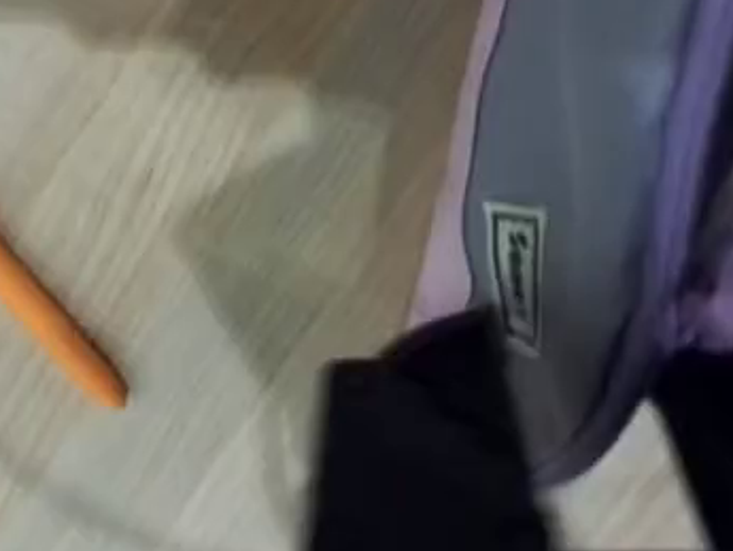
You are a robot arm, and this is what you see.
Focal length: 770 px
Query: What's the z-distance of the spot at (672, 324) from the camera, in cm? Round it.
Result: The camera is 17 centimetres from the spot at (672, 324).
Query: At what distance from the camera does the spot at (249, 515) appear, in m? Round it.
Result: Approximately 0.27 metres.
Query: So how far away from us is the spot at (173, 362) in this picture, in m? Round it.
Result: That's 0.25 metres.
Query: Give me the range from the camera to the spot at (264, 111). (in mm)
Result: Depth: 241 millimetres.
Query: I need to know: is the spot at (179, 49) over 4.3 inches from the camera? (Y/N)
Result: Y
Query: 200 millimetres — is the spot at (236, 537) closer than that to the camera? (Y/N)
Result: N
